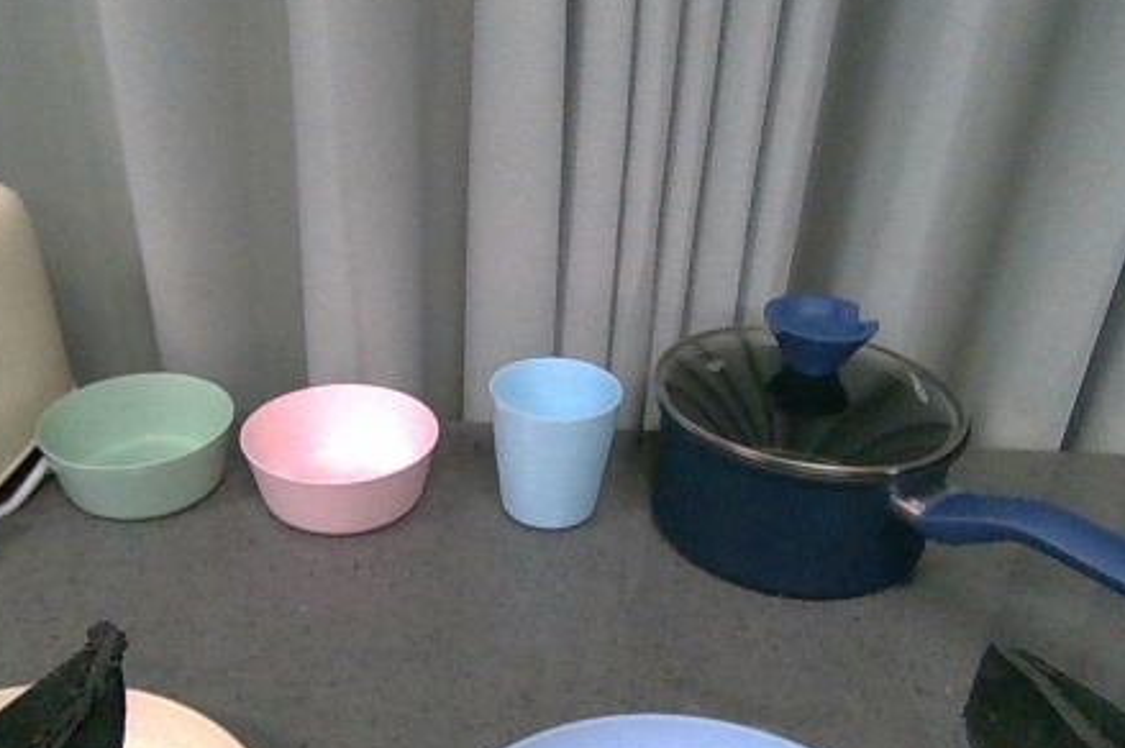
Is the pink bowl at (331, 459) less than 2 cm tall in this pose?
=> no
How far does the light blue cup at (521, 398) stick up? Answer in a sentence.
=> I'd say 8.0 cm.
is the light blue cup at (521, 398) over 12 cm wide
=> no
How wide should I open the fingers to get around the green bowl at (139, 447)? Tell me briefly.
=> Just about 10.8 cm.
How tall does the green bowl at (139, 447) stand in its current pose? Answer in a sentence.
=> Its top is 4.2 cm up.
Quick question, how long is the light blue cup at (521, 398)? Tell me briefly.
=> Somewhere around 10.4 cm.
